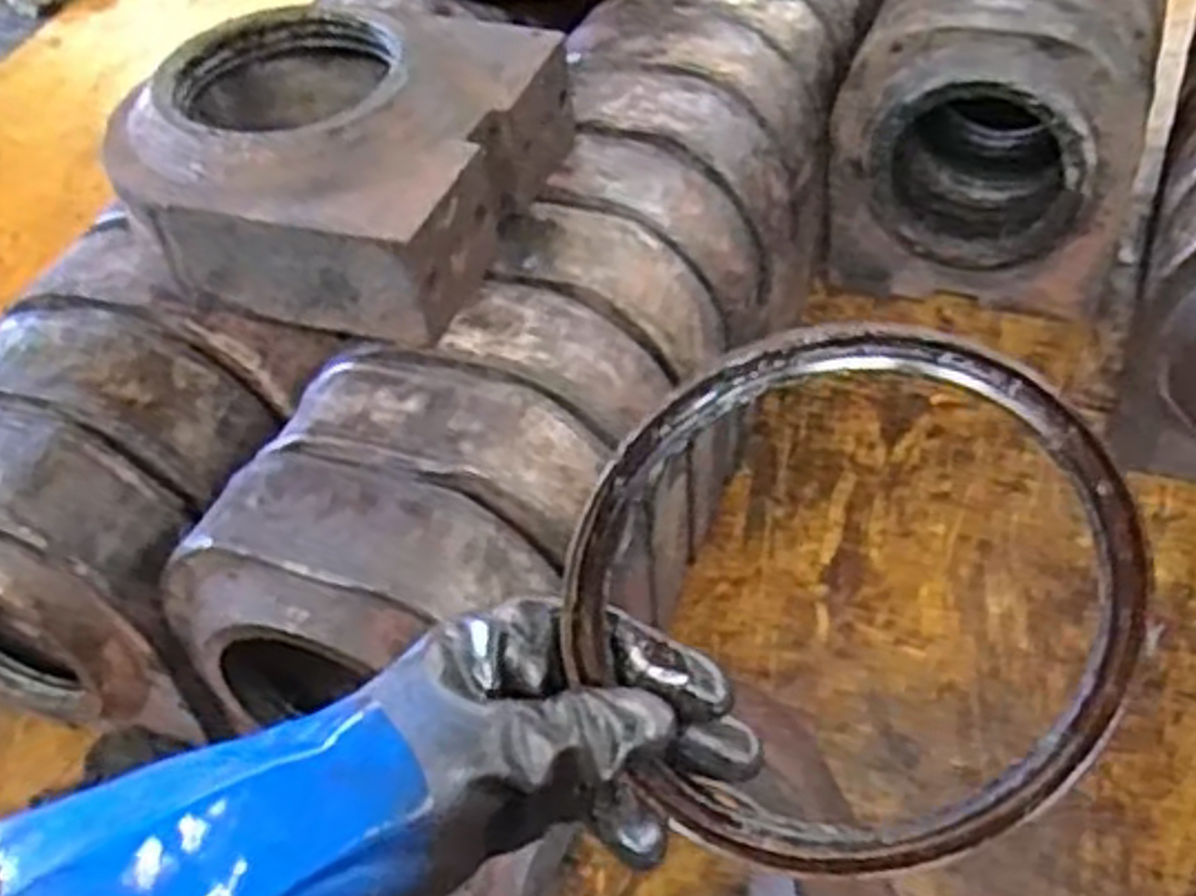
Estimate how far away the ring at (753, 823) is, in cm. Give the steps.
Edge pixels: (561, 599), (1150, 599)
Physical size ≈ 20.3 cm
Apparent size = 1150 - 561 = 589 px
Focal length ≈ 1240 px
Distance from the camera = focal length * physical size / apparent size = 1240 * 20.3 / 589 = 42.7 cm
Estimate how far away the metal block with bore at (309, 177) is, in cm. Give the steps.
Edge pixels: (101, 152), (568, 149)
Physical size ≈ 36.2 cm
Apparent size = sqrt((568 - 101)^2 + (152 - 149)^2) = 467 px
Distance from the camera = focal length * physical size / apparent size = 1240 * 36.2 / 467 = 96.1 cm
